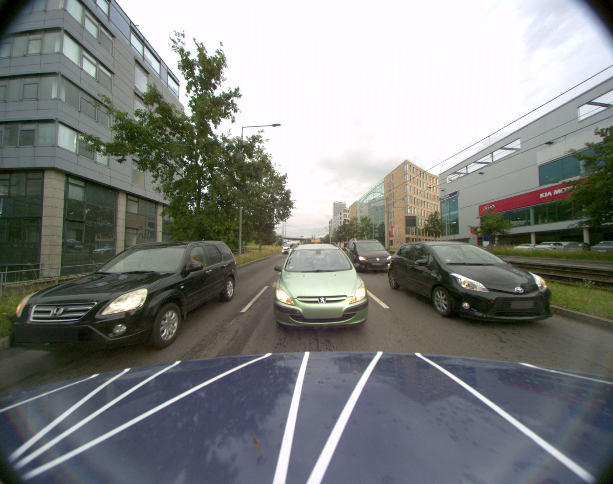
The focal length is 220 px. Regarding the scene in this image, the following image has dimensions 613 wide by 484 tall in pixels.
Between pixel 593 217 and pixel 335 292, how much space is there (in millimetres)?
28970

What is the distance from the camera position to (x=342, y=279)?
4297mm

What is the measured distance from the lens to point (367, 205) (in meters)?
30.4

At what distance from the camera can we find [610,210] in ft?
55.3

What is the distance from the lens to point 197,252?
4779mm

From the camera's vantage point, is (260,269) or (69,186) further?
(69,186)

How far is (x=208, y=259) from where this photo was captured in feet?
16.8

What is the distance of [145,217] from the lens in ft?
76.5

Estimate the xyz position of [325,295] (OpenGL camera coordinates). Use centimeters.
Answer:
(31, -86, -364)

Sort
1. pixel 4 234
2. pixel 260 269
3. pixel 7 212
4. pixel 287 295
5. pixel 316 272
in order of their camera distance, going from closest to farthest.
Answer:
pixel 287 295 → pixel 316 272 → pixel 260 269 → pixel 7 212 → pixel 4 234

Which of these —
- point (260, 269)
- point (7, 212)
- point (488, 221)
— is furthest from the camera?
point (488, 221)

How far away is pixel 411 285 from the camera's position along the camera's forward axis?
5.49 m

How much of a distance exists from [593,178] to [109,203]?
43909 millimetres

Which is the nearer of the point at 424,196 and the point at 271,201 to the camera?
the point at 271,201

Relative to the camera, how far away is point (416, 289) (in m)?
5.35

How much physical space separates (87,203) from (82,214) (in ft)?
3.20

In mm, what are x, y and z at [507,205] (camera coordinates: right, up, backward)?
(33936, 6581, -36605)

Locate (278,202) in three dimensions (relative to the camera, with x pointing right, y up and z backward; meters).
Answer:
(-3.95, 5.67, -29.35)

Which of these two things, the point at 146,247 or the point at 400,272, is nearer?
the point at 400,272

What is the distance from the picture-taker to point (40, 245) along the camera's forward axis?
15.2 m

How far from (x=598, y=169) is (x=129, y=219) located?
137 feet

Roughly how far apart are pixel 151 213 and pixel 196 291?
2550cm

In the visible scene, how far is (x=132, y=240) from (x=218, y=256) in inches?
905
